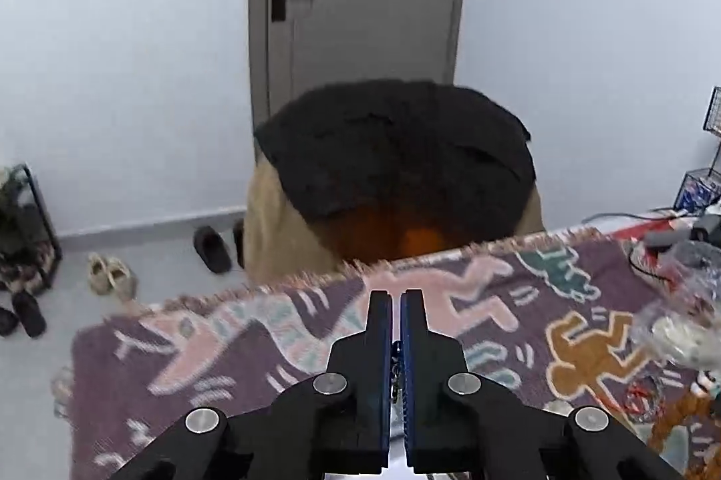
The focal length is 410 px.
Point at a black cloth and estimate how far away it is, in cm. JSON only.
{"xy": [442, 151], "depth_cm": 69.2}
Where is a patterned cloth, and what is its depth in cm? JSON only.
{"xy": [539, 314], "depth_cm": 48.5}
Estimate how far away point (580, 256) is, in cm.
57.5
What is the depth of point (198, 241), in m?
1.56
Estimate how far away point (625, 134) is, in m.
1.01
